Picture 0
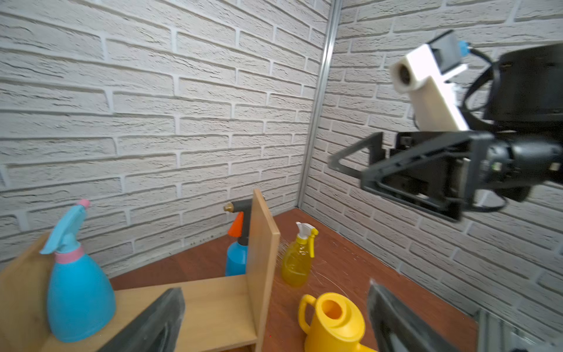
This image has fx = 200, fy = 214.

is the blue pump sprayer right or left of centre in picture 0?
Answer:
left
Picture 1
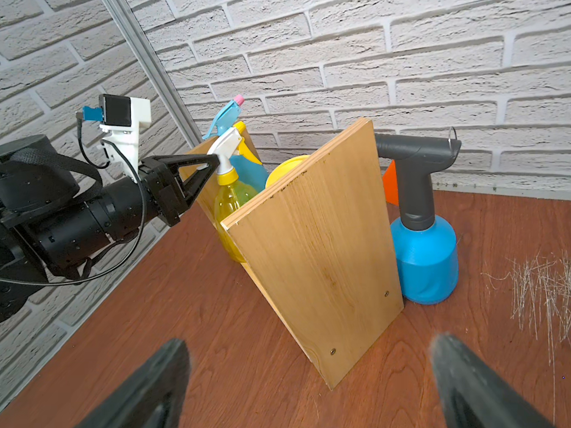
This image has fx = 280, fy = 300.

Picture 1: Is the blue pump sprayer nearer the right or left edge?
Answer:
right
